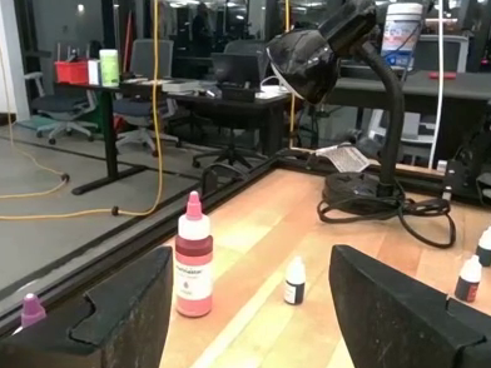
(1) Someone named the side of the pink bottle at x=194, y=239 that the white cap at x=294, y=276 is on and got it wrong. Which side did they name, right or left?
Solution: left
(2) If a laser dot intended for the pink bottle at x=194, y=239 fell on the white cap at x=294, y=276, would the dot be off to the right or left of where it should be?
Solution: right
